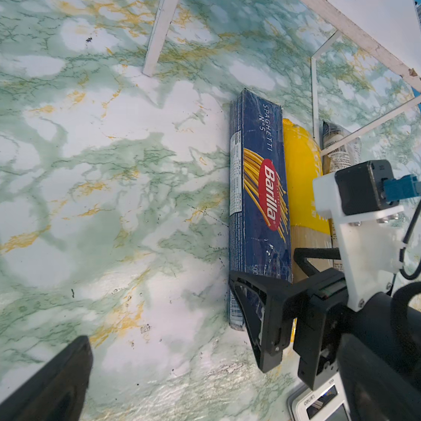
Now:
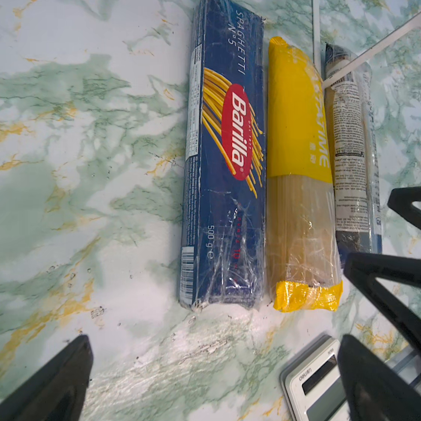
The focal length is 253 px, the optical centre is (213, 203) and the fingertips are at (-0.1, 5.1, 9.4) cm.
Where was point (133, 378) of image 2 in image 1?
[169, 387]
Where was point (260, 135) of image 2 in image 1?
[284, 194]
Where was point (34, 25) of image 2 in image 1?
[114, 113]
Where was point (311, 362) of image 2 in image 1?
[315, 389]
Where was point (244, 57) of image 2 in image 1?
[271, 138]
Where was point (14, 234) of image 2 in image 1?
[92, 263]
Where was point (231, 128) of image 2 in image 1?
[265, 191]
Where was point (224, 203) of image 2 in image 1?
[263, 248]
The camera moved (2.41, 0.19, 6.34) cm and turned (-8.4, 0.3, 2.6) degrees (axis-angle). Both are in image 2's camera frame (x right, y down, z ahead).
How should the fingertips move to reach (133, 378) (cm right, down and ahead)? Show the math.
Match in image 1: (169, 387)
Lens distortion: small
With the camera's turn undone = (169, 387) rotated by (8.4, -0.3, -2.6) degrees = (178, 337)
Disparity in x = 178 − 133 = 45 px
Pixels from centre = 178 − 213 = -35 px
Depth = (focal length × move right − pixels from centre × move ahead) / disparity = (253 × 2.41 − (-35) × 6.34) / 45 = (609.73 − (-221.9)) / 45 = 831.63 / 45 = 18.5 cm
Right of the camera ≈ -5.9 cm
Down from the camera ≈ 12.0 cm
From the fingertips = (right, down, depth) − fingertips = (-5.9, 12.0, 18.5) − (-0.1, 5.1, 9.4) = (-5.8, 6.9, 9.1) cm
Between the fingers? no
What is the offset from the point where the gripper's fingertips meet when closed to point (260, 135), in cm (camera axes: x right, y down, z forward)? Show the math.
Match in image 1: (284, 194)
Lens distortion: small, but non-square pixels can throw off triangulation
Depth by eye ≈ 23.0 cm
Right of the camera ≈ 4.2 cm
Down from the camera ≈ -5.8 cm
From the fingertips = (right, down, depth) − fingertips = (4.2, -5.8, 23.0) − (-0.1, 5.1, 9.4) = (4.3, -10.9, 13.6) cm
Between the fingers? no
